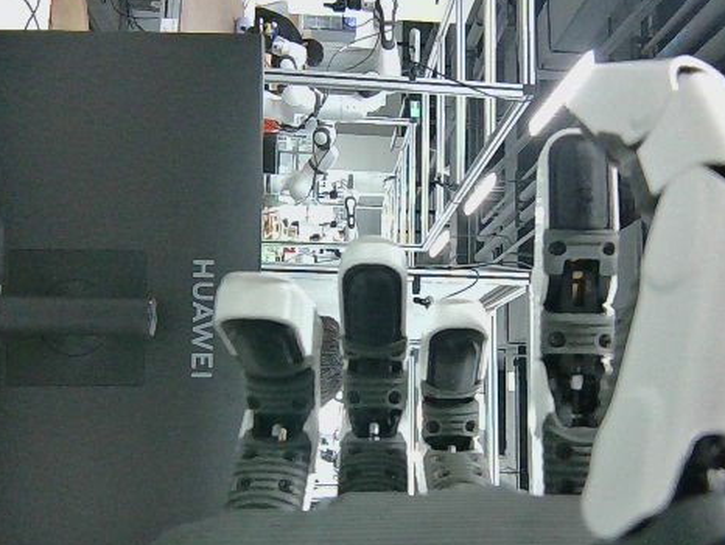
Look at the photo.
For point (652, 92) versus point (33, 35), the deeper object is point (33, 35).
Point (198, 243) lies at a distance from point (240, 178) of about 2.8 inches.
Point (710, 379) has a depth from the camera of 3.5 inches.
